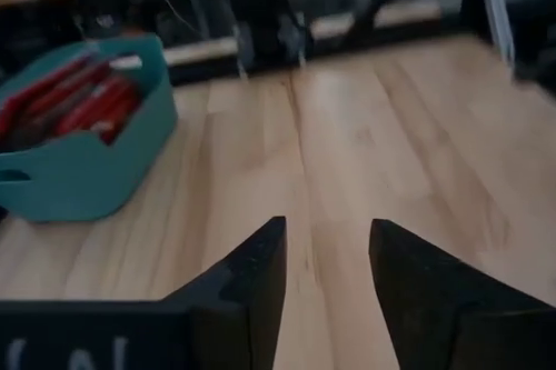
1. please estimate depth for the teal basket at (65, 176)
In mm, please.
364 mm
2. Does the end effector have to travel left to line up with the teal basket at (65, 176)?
yes
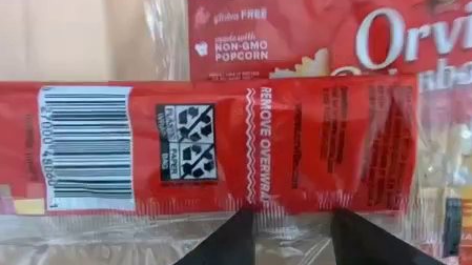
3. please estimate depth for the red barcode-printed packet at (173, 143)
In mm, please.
99 mm
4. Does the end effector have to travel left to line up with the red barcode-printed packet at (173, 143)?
yes
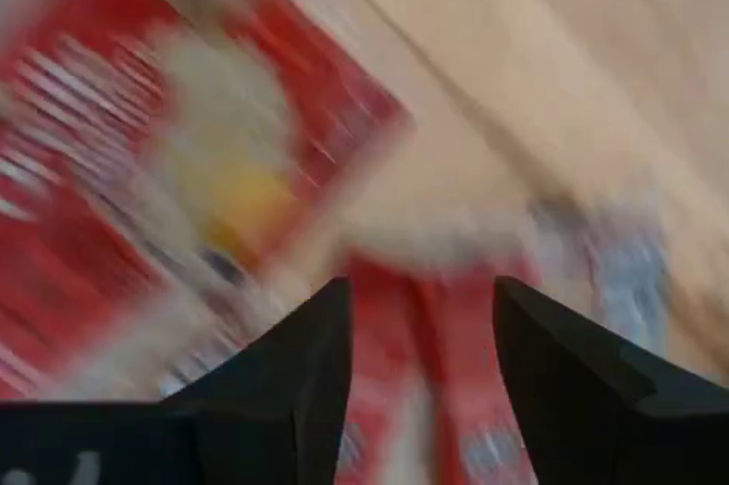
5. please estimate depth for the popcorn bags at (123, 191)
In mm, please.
143 mm
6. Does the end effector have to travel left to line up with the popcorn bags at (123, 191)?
yes
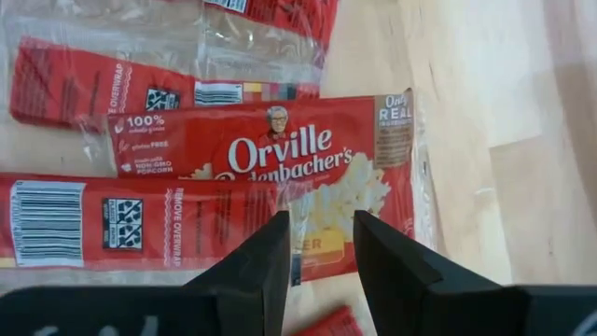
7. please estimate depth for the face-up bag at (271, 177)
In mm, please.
149 mm
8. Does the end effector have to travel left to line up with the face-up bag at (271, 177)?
yes
